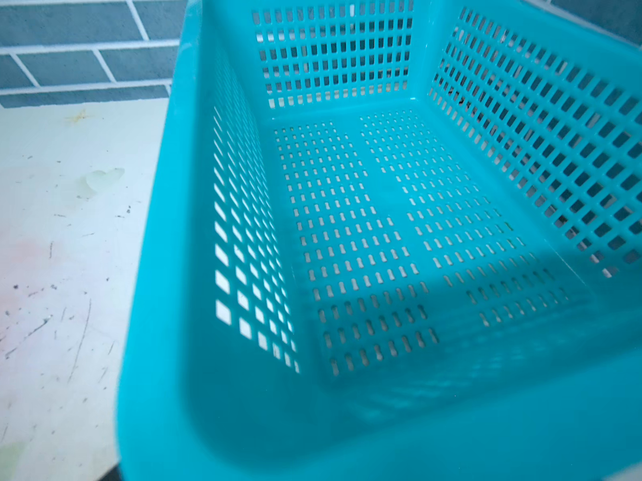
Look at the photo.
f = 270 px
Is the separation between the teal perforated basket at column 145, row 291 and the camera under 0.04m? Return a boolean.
False
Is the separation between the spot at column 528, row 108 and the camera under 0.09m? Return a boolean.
False
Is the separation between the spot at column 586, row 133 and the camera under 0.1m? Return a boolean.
False
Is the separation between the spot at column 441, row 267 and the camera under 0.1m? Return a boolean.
False
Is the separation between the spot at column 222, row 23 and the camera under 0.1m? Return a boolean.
False
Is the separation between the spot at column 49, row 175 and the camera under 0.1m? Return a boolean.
False
